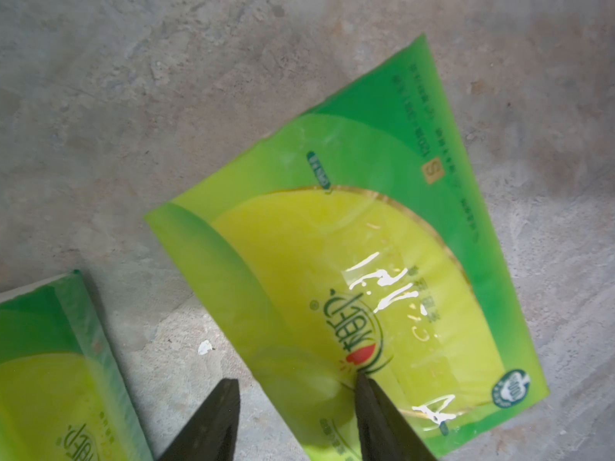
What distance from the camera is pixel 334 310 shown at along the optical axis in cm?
8.4

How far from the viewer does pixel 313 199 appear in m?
0.080

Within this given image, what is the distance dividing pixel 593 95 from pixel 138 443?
0.308 meters

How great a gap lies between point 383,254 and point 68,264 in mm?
149

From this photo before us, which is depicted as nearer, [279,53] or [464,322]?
[464,322]

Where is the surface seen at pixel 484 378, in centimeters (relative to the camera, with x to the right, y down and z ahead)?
(6.3, 4.9, 9.2)

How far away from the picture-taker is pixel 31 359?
0.087m

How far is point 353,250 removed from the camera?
0.270 ft

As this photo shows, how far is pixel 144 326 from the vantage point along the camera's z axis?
13.4cm

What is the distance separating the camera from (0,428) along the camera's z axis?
73 mm

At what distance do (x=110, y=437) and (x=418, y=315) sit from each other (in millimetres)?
150

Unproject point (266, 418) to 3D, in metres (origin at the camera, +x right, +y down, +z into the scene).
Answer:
(-0.025, 0.107, 0.152)

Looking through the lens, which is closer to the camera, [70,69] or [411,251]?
[411,251]

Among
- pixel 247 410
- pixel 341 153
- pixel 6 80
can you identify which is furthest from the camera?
pixel 247 410

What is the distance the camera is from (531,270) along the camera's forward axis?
161 millimetres

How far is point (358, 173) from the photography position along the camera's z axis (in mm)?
79

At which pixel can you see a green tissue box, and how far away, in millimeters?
(338,259), 82 millimeters

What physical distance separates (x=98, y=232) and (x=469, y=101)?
198 mm
